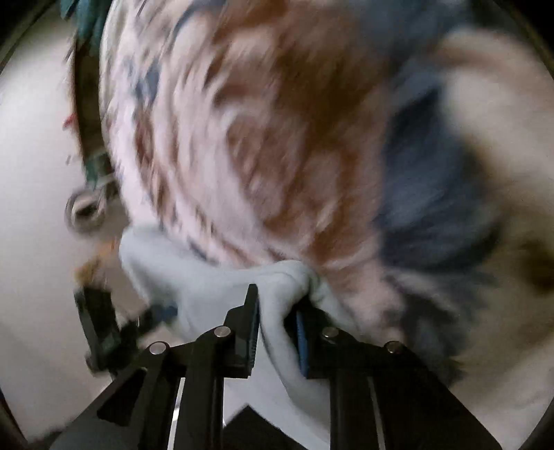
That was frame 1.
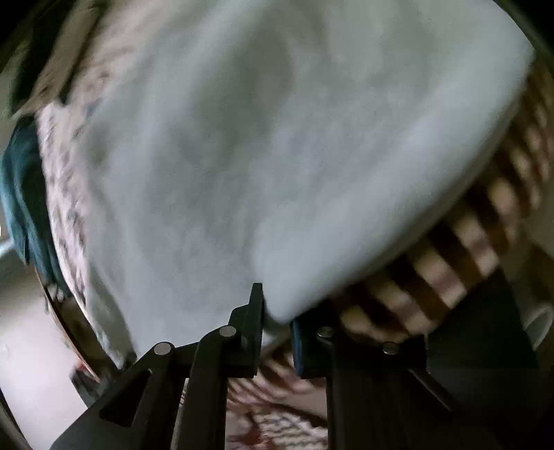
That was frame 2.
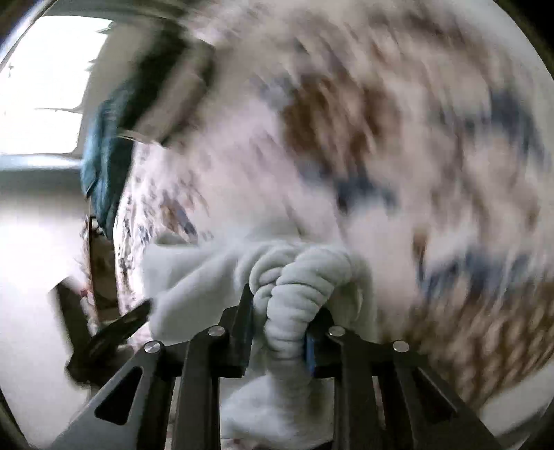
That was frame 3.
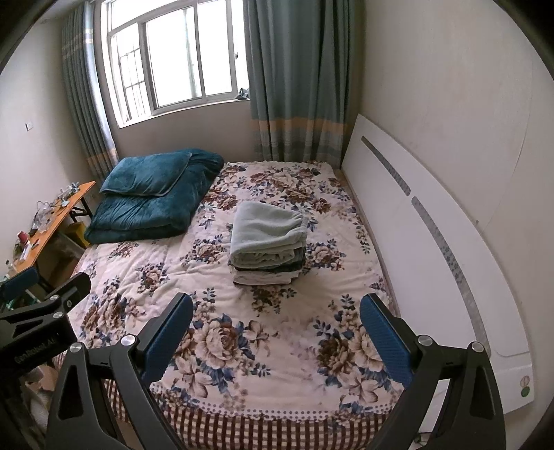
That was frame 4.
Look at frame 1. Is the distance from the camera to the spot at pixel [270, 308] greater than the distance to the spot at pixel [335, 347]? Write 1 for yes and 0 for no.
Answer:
1
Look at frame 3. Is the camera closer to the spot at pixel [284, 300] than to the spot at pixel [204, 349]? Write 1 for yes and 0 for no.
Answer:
0
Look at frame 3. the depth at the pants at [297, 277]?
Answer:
Its depth is about 8.8 cm.
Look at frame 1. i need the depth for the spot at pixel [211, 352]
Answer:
I'd estimate 6.3 cm.
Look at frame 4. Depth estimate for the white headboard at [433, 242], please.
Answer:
The camera is 61.3 cm from the white headboard at [433, 242].
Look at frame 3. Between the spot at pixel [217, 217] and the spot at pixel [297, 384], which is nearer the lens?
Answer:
The spot at pixel [297, 384] is in front.
